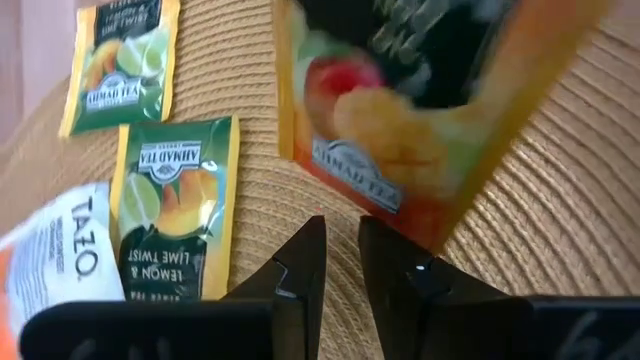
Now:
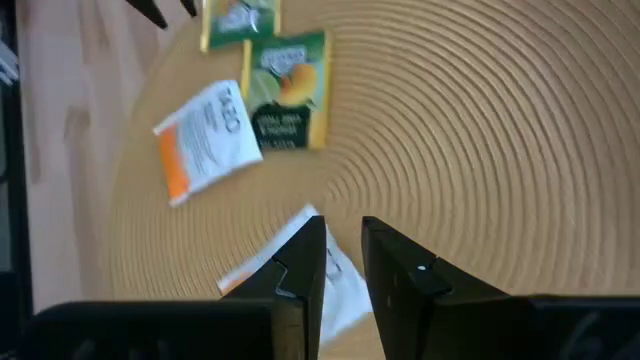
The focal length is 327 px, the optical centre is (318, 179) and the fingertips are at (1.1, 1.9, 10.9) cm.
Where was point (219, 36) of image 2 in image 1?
[86, 118]
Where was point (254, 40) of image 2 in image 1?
[133, 126]
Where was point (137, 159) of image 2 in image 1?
out of view
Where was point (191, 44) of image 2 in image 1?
[52, 126]
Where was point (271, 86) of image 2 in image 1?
[149, 201]
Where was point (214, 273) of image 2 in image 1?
out of view
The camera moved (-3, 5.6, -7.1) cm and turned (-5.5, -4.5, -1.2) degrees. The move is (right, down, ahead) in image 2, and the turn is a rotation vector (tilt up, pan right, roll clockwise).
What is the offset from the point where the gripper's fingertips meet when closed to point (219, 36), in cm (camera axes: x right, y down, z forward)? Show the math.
Match in image 1: (86, 118)
Lens distortion: small
With the camera's turn undone = (86, 118) rotated by (5.5, 4.5, 1.2) degrees = (120, 84)
Disparity in x = 120 - 219 = -99 px
Pixels from centre = 120 - 318 = -198 px
Depth = (focal length × move right - pixels from centre × move ahead) / disparity = (327 × (-3) - (-198) × (-7.1)) / (-99) = (-981 - 1405.8) / (-99) = -2386.8 / (-99) = 24.1 cm
Right of the camera ≈ -7.4 cm
Down from the camera ≈ -10.7 cm
From the fingertips = (right, down, depth) - fingertips = (-7.4, -10.7, 24.1) - (1.1, 1.9, 10.9) = (-8.5, -12.6, 13.2) cm
Is that point where the fingertips would close? no
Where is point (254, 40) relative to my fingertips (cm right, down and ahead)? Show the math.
Match in image 1: (133, 126)
Lens distortion: small
With the camera's turn undone = (133, 126) rotated by (5.5, 4.5, 1.2) degrees = (164, 92)
Disparity in x = 164 - 254 = -90 px
Pixels from centre = 164 - 318 = -154 px
Depth = (focal length × move right - pixels from centre × move ahead) / disparity = (327 × (-3) - (-154) × (-7.1)) / (-90) = (-981 - 1093.4) / (-90) = -2074.4 / (-90) = 23.0 cm
Right of the camera = (x - centre x) × depth / focal length = (254 - 318) × 23.0 / 327 = -4.5 cm
Down from the camera = (y - centre y) × depth / focal length = (40 - 179) × 23.0 / 327 = -9.8 cm
From the fingertips = (right, down, depth) - fingertips = (-4.5, -9.8, 23.0) - (1.1, 1.9, 10.9) = (-5.6, -11.7, 12.1) cm
Is that point where the fingertips would close? no
